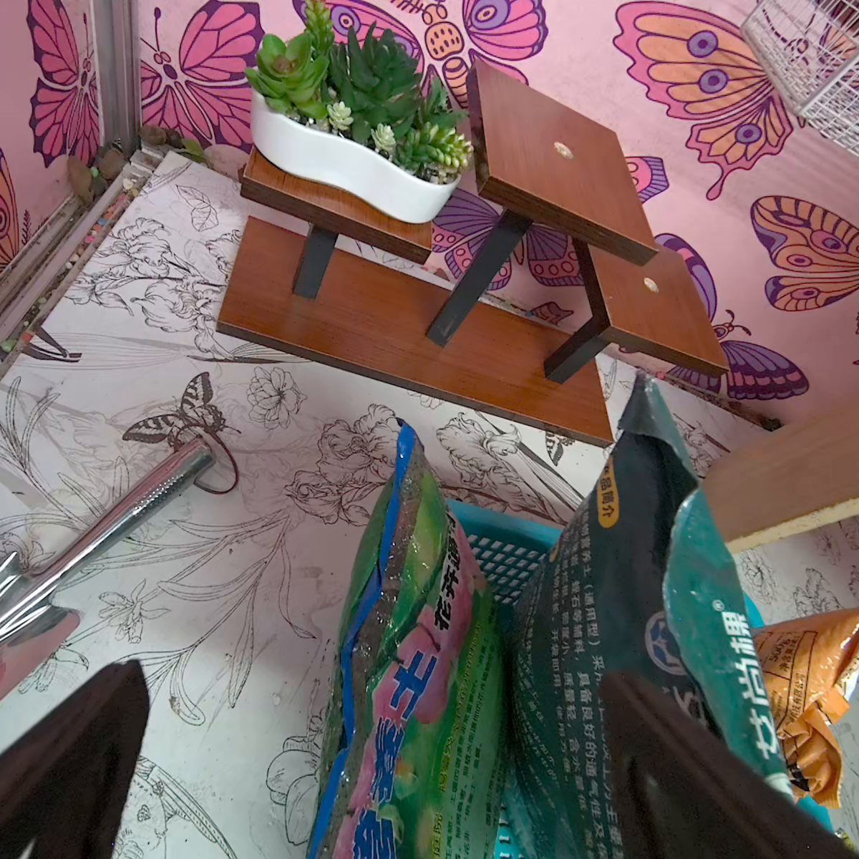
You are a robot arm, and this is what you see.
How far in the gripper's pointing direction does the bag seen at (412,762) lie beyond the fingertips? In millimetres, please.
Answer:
65 mm along the approach axis.
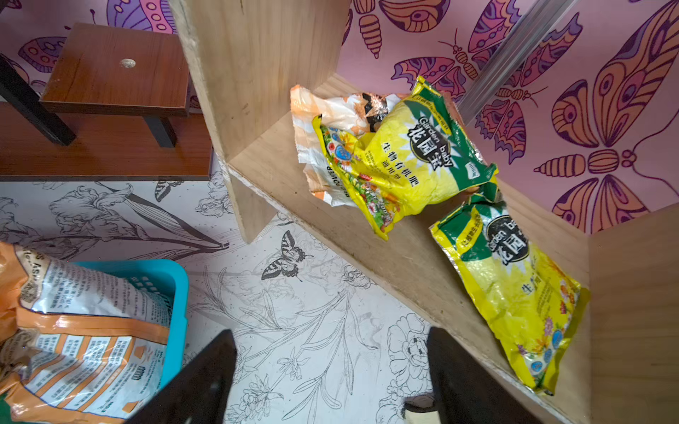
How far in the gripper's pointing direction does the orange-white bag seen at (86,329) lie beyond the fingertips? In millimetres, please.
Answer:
69 mm along the approach axis.
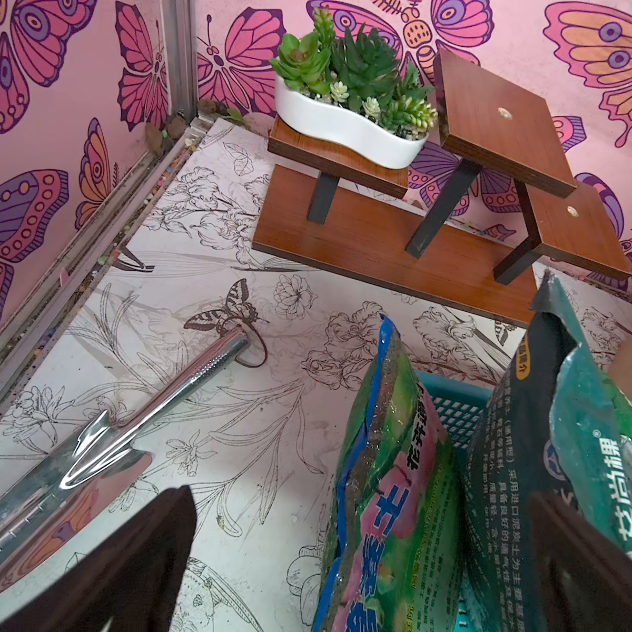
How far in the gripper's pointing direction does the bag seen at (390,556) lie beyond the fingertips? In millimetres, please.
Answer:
68 mm along the approach axis.
